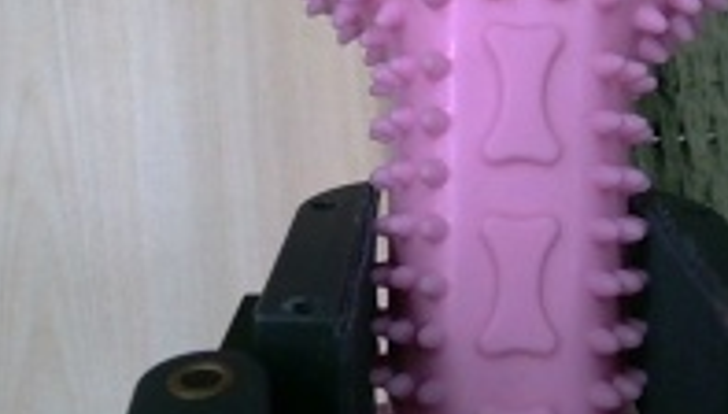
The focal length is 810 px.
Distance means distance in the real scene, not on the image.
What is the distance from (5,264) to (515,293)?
257 mm

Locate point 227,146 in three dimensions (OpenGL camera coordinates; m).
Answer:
(-0.048, 0.022, -0.289)

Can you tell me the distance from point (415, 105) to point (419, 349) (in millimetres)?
23

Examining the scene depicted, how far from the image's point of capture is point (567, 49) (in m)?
0.07

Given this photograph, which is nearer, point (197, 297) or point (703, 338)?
point (703, 338)

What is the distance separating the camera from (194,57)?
0.965 feet

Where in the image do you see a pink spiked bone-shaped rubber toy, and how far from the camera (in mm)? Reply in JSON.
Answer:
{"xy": [519, 208], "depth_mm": 73}

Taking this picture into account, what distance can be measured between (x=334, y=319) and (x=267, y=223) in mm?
219

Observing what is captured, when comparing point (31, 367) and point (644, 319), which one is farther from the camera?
point (31, 367)

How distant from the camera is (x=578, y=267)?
0.07m

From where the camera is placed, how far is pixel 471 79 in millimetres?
73

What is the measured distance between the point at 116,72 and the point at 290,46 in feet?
0.21

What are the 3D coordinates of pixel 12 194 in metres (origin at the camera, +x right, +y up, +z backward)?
(-0.123, 0.005, -0.292)

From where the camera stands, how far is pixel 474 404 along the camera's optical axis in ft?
0.24

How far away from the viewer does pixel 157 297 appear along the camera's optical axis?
28.3 cm

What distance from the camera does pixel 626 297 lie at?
0.08 meters

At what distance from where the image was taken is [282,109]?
289 mm
